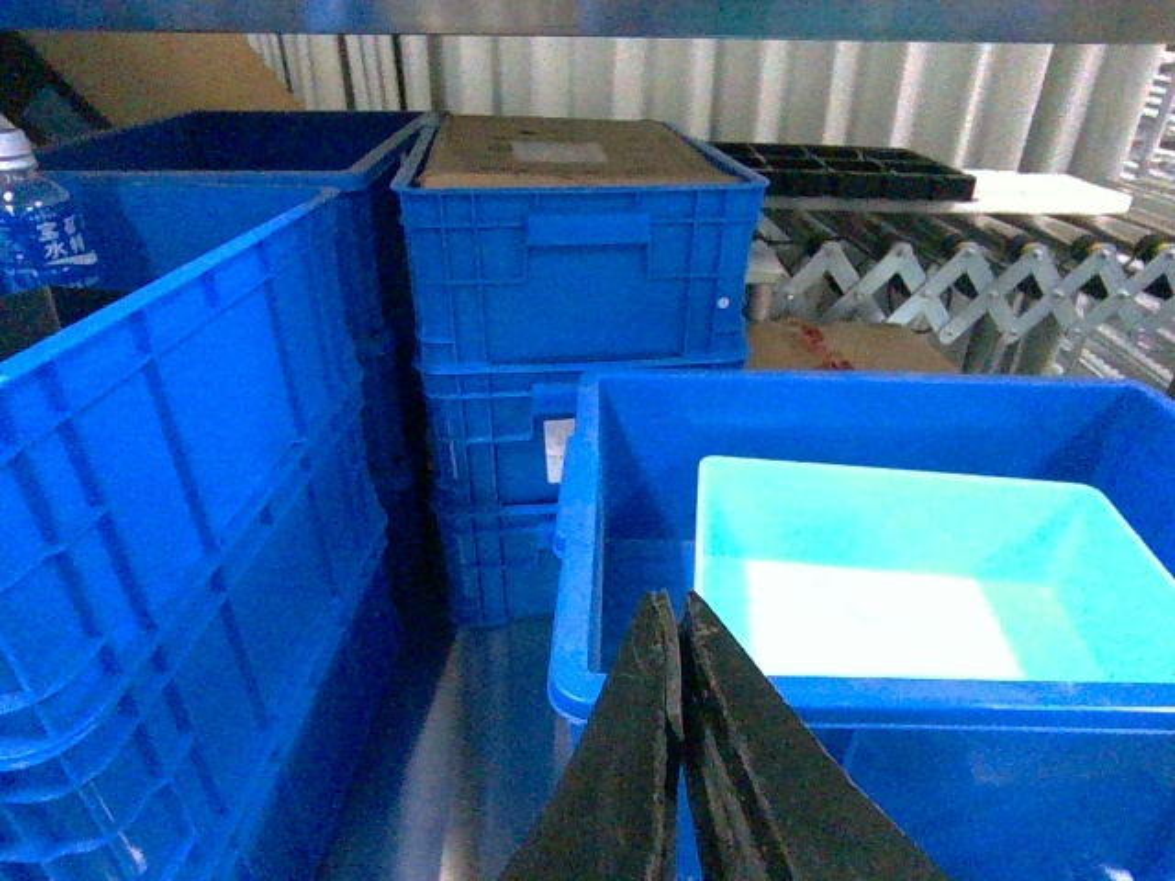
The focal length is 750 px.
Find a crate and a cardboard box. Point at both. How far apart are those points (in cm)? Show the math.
Crate: pixel (560, 274), depth ~ 65.5 cm
Cardboard box: pixel (480, 151), depth ~ 76.0 cm
Difference across the image ~ 17.6 cm
Depth difference = 76.0 - 65.5 = 10.5 cm
Total distance = sqrt(difference across the image**2 + depth difference**2) = sqrt(17.6**2 + 10.5**2) = 20.5 cm
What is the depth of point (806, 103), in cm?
164.2
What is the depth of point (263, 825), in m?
0.500
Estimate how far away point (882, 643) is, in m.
0.581
